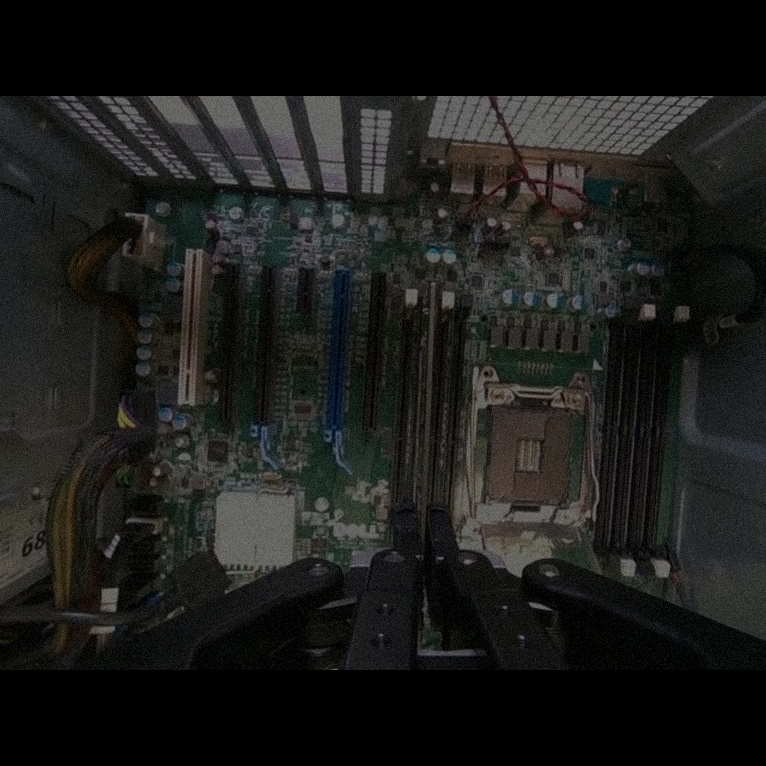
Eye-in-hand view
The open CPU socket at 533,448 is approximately 0.078 m in width.
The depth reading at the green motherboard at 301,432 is 0.275 m.
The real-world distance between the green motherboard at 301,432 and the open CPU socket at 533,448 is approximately 0.138 m.
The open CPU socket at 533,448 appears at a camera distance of 0.280 m.
